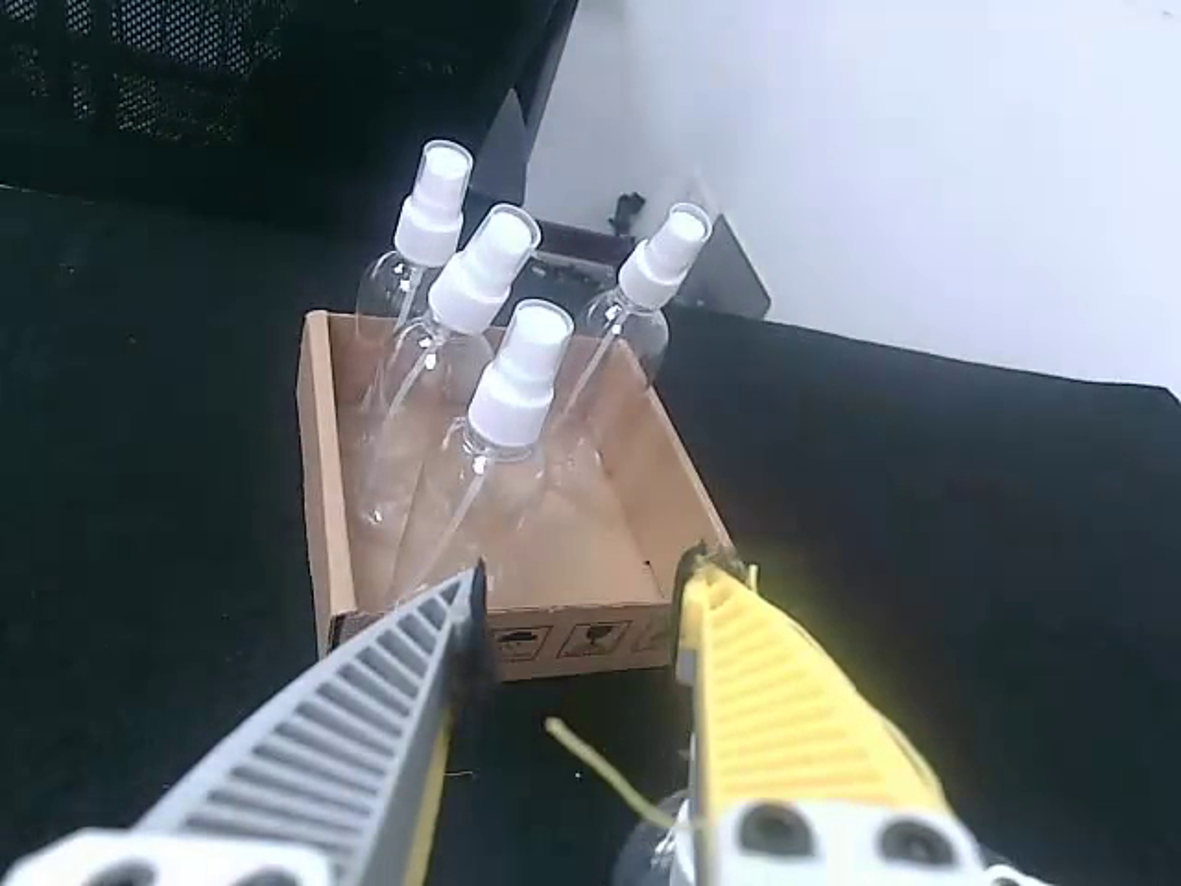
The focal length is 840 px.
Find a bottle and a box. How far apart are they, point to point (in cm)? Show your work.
Bottle: at (482, 480), depth ≈ 27.1 cm
Box: at (587, 613), depth ≈ 29.5 cm
Offset across the image ≈ 5.9 cm
Depth offset = 29.5 - 27.1 = 2.4 cm
Total distance = √(offset across the image² + depth offset²) = √(5.9² + 2.4²) = 6.4 cm
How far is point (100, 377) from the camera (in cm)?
36.9
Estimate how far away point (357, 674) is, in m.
0.102
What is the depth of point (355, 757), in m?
0.090
